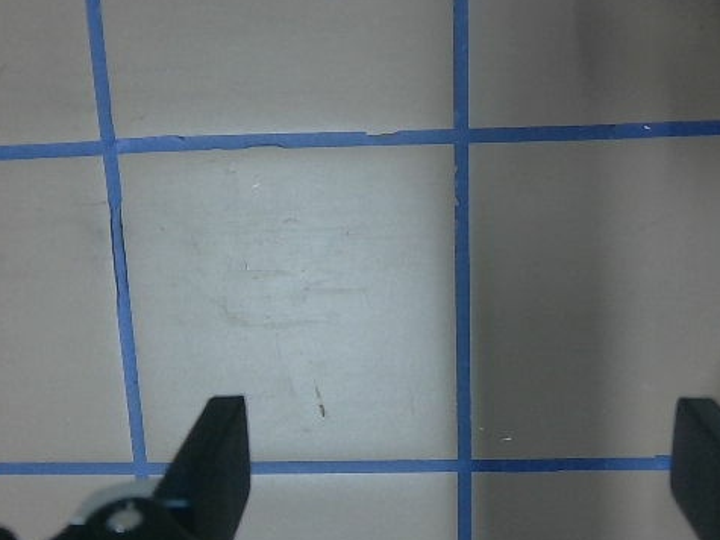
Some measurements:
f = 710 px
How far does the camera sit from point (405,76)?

46.4 cm.

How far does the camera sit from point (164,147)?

49.0 cm.

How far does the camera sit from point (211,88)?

47.8 cm.

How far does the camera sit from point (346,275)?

49.7 cm.

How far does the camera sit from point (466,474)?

52.1 cm.

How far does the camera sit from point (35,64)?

48.6 cm.

